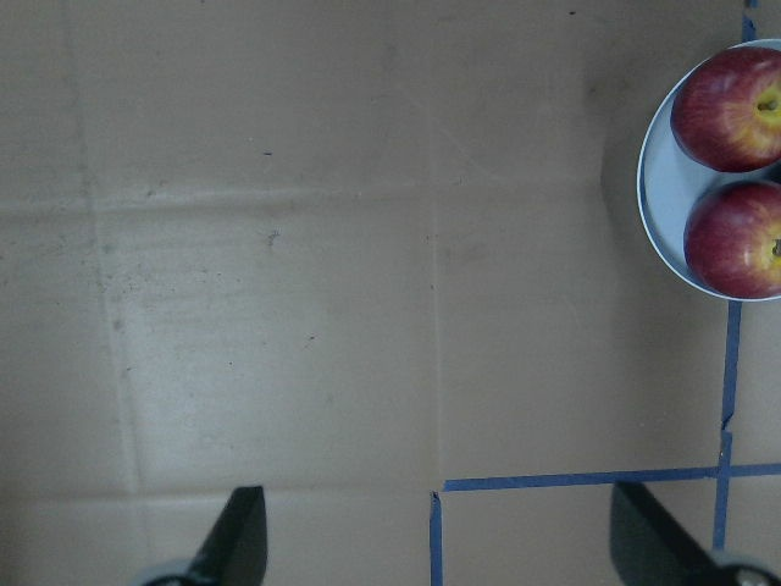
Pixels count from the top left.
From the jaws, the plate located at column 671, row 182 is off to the right as seen in the photo.
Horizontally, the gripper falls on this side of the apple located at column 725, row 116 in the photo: left
